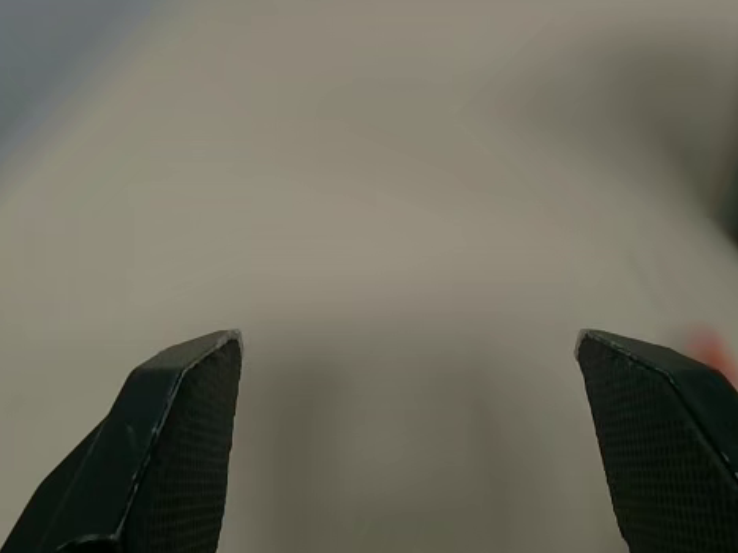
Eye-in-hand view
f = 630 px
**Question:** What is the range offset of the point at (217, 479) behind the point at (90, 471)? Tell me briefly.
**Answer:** Close to 0.9 inches.

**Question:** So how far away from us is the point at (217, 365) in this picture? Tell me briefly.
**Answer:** Somewhere near 3.5 inches.

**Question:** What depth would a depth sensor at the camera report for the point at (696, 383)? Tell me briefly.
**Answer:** Somewhere near 2.9 inches.

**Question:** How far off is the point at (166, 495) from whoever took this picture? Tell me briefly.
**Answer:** The depth is 2.6 inches.

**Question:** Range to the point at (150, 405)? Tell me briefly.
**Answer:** 2.7 inches, roughly.

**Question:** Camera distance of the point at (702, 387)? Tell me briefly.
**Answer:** The camera is 2.9 inches from the point at (702, 387).

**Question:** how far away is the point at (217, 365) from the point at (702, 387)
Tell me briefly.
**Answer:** It's about 2.5 inches.

